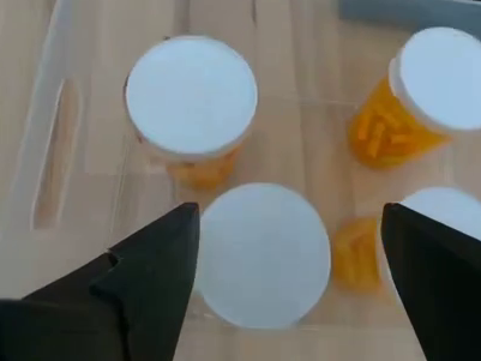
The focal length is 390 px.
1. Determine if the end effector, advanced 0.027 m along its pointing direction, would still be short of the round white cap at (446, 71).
yes
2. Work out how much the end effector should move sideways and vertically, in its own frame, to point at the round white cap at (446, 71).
0.062 m right, 0.032 m up
